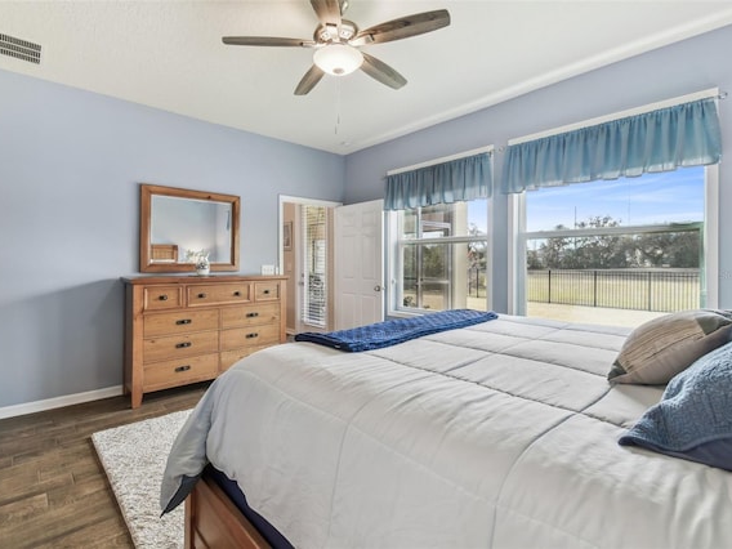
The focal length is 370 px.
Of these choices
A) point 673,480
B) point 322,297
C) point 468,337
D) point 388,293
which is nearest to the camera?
point 673,480

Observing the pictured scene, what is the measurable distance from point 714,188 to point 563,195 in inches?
36.6

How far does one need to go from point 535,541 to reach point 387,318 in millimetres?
3786

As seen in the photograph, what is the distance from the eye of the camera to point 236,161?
4.02 metres

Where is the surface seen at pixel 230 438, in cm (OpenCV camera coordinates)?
(-45, 54, 121)

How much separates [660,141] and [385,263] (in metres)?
2.67

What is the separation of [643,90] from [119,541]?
4041 mm

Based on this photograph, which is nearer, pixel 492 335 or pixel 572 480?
pixel 572 480

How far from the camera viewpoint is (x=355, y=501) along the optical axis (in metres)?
0.81

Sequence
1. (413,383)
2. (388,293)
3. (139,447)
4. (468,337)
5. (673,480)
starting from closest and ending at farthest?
1. (673,480)
2. (413,383)
3. (468,337)
4. (139,447)
5. (388,293)

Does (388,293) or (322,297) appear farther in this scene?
(322,297)

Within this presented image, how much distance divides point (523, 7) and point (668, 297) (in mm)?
2188

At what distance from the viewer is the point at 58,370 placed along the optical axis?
2.99 meters

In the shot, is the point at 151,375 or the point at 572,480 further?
the point at 151,375

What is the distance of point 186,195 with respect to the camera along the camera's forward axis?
3.62 meters

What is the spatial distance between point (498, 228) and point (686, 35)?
1745 millimetres

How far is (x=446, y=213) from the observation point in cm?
409

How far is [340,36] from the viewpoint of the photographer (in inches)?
84.5

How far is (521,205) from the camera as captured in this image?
3409 millimetres

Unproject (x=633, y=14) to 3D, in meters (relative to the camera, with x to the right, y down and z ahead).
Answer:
(1.62, -1.58, 2.34)

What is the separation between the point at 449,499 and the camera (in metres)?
0.68

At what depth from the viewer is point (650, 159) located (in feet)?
8.67

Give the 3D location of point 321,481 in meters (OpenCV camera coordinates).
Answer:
(-0.11, 0.49, 0.89)
